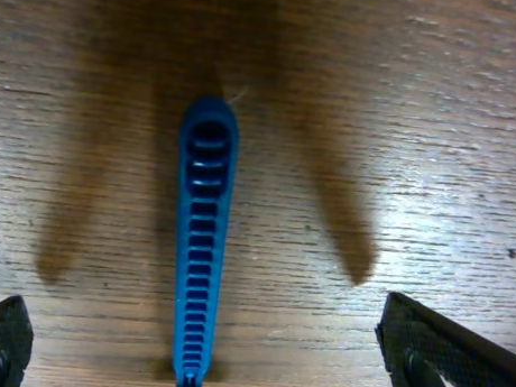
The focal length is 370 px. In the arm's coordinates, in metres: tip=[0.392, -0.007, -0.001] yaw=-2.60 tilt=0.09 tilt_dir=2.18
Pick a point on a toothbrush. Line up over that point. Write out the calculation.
Toothbrush: pixel (209, 130)
Where the gripper would land: (205, 314)
Error right in the image ≈ 0.000 m
Error up in the image ≈ 0.052 m
Image right, in the arm's axes = (cos(yaw), sin(yaw)) = (cos(-2.60), sin(-2.60)) = (-0.857, -0.516)
Image up, in the arm's axes = (-sin(yaw), cos(yaw)) = (0.516, -0.857)
Move = error right × image right + error up × image up = 0.000 × (-0.857, -0.516) + 0.052 × (0.516, -0.857) = (0.027, -0.045) m
Goal = tip + move = (0.392, -0.007) + (0.027, -0.045) = (0.419, -0.052) m
Length of the move = √(0.027² + (-0.045)²) = 0.052 m
Lined up to begin with (within 0.02 m)? 0.052 ≥ 0.02, so no
